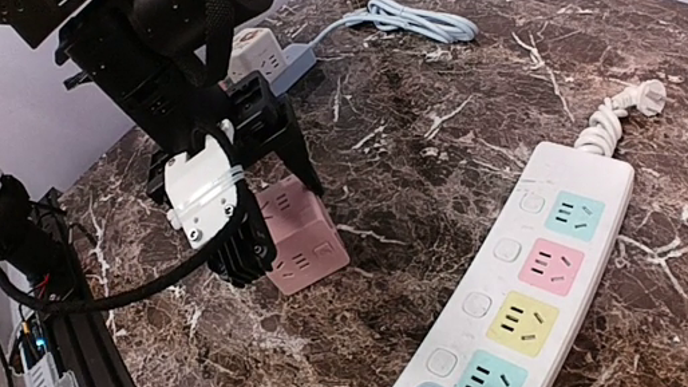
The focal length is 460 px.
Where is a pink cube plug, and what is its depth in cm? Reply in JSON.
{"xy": [305, 240], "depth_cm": 32.8}
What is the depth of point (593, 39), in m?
0.42
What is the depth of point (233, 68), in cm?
49.8
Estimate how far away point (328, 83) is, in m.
0.53
